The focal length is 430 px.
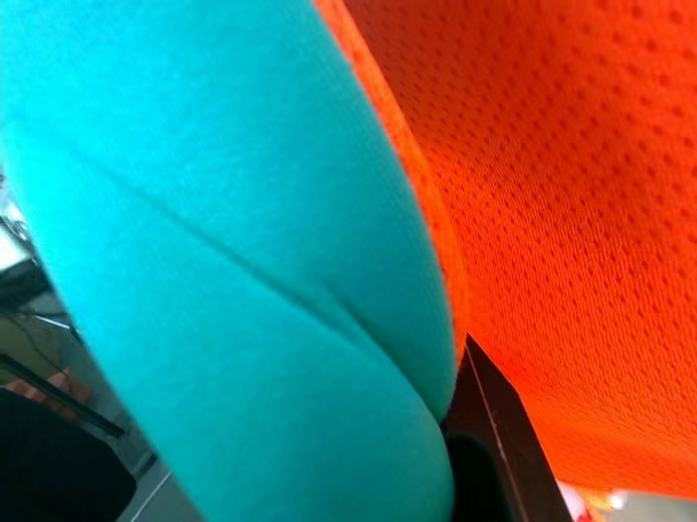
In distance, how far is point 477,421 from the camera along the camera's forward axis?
0.209ft

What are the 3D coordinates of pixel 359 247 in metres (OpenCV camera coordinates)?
(0.002, -0.002, 0.056)

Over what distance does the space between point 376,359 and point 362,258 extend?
1.4cm

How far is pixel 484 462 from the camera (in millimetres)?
61

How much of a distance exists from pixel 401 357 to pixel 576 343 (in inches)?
2.69

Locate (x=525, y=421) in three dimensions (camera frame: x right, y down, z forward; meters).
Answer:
(0.029, 0.026, 0.068)

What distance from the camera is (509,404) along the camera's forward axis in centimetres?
6.9

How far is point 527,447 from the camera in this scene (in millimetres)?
64

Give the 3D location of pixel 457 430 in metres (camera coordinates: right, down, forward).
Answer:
(0.017, 0.025, 0.062)

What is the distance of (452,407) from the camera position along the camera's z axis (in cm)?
6.4

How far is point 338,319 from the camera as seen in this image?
56mm

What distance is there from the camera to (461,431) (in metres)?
0.062

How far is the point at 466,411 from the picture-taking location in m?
0.065

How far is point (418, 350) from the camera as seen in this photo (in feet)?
0.198

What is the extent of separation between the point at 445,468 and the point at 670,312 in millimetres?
67
